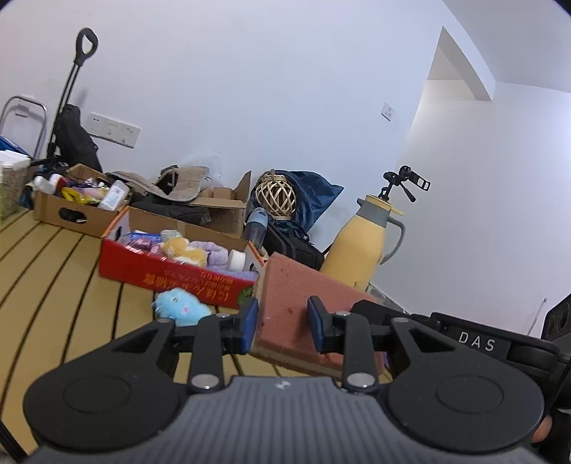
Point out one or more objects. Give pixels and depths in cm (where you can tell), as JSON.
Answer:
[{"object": "red cardboard box", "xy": [171, 272], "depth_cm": 40.9}, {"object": "brown cardboard box", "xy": [68, 212], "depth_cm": 42.7}, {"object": "white roll", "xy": [237, 259], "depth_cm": 58.8}, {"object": "light-blue plush toy", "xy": [182, 309], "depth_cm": 35.3}, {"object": "folded lilac towel", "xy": [214, 253], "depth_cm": 55.3}, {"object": "slatted wooden worktop", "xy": [53, 272]}]

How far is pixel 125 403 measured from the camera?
0.145 feet

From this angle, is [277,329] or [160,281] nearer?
[277,329]

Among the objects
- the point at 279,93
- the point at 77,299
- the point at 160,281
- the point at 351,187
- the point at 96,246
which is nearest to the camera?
the point at 77,299

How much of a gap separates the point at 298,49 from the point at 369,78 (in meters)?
0.455

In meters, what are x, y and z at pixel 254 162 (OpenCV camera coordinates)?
(-0.134, -0.345, 1.183)

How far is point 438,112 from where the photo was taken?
2.270 meters

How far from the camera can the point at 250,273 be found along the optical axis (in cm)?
56.3

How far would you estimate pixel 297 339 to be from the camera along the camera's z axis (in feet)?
0.435

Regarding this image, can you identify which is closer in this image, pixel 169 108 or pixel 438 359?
pixel 438 359

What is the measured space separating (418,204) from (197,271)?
93.24 inches

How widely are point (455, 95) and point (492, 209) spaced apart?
138.2 centimetres

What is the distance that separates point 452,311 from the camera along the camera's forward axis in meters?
1.827

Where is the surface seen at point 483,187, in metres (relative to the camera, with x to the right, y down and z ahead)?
(1.713, -0.434, 1.796)

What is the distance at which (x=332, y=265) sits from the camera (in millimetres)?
684

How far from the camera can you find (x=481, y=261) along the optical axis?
5.625 ft

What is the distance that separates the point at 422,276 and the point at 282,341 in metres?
2.360

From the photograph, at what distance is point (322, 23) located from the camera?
102.1 centimetres
